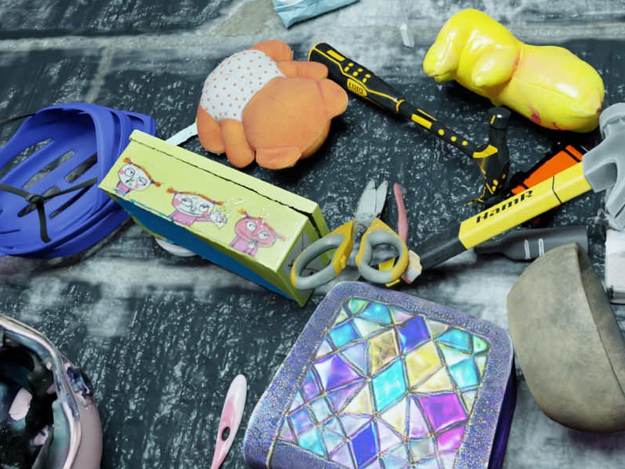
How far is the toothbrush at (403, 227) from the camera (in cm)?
73.5
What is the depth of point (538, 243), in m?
0.720
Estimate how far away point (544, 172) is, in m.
0.728
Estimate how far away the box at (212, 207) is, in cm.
75.5
